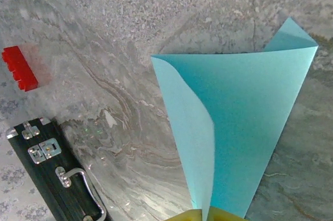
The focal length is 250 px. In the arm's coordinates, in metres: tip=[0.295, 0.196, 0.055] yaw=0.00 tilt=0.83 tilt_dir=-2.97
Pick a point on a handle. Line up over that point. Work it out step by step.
Handle: pixel (89, 186)
Where the gripper would land: (260, 171)
Offset right in the picture ≈ -0.309 m
Offset up in the picture ≈ -0.230 m
Picture right, in the arm's axes = (cos(yaw), sin(yaw)) = (cos(0.00), sin(0.00)) = (1.000, 0.000)
Picture up, in the arm's axes = (-sin(yaw), cos(yaw)) = (0.000, 1.000)
Move = offset right × picture right + offset up × picture up = -0.309 × (1.000, 0.000) + (-0.230) × (0.000, 1.000) = (-0.309, -0.230) m
Goal = tip + move = (0.295, 0.196) + (-0.309, -0.230) = (-0.014, -0.034) m
Distance to move = √((-0.309)² + (-0.230)²) = 0.385 m
Lined up before the move (within 0.02 m)? 0.385 ≥ 0.02, so no
